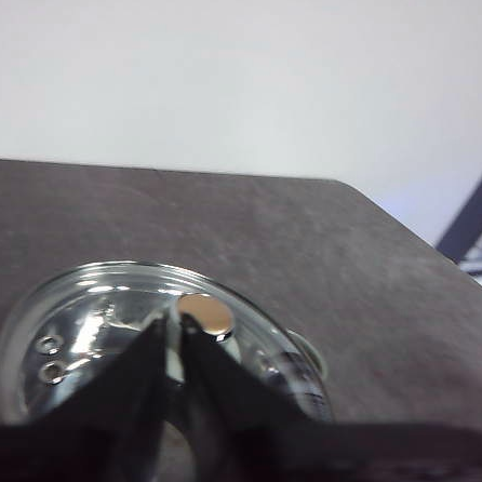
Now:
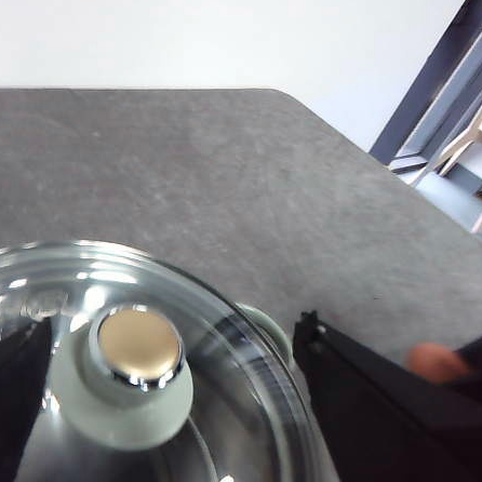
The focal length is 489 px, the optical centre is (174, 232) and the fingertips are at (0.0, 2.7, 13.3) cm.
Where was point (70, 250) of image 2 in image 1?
[156, 270]
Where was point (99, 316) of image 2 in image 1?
[177, 297]
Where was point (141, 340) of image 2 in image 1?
[205, 313]
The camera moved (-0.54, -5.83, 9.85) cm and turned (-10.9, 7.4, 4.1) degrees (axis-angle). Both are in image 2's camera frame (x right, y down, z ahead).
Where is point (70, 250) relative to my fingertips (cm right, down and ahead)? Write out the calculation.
Same point in image 1: (156, 270)
Lens distortion: small
Without the rotation = (156, 270) rotated by (10.9, -7.4, -4.1) degrees = (91, 180)
Disparity in y = 180 - 250 = -70 px
Pixels from centre = 180 - 232 = -52 px
Depth = (focal length * move down - pixels from centre * move ahead) / disparity = (489 * (-5.83) - (-52) * 9.85) / (-70) = (-2850.87 - (-512.2)) / (-70) = -2338.67 / (-70) = 33.4 cm
Right of the camera = (x - centre x) * depth / focal length = (70 - 174) * 33.4 / 489 = -7.1 cm
Down from the camera = (y - centre y) * depth / focal length = (250 - 232) * 33.4 / 489 = 1.2 cm
Offset = (right, down, depth) - fingertips = (-7.1, 1.2, 33.4) - (0.0, 2.7, 13.3) = (-7.1, -1.5, 20.1) cm
Between the fingers? no
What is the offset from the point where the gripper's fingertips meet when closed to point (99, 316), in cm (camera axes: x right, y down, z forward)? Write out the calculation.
Same point in image 1: (177, 297)
Lens distortion: small
Without the rotation = (177, 297) rotated by (10.9, -7.4, -4.1) degrees = (115, 206)
Disparity in y = 206 - 316 = -110 px
Pixels from centre = 206 - 232 = -26 px
Depth = (focal length * move down - pixels from centre * move ahead) / disparity = (489 * (-5.83) - (-26) * 9.85) / (-110) = (-2850.87 - (-256.1)) / (-110) = -2594.77 / (-110) = 23.6 cm
Right of the camera = (x - centre x) * depth / focal length = (99 - 174) * 23.6 / 489 = -3.6 cm
Down from the camera = (y - centre y) * depth / focal length = (316 - 232) * 23.6 / 489 = 4.1 cm
Offset = (right, down, depth) - fingertips = (-3.6, 4.1, 23.6) - (0.0, 2.7, 13.3) = (-3.6, 1.4, 10.3) cm
Between the fingers? no
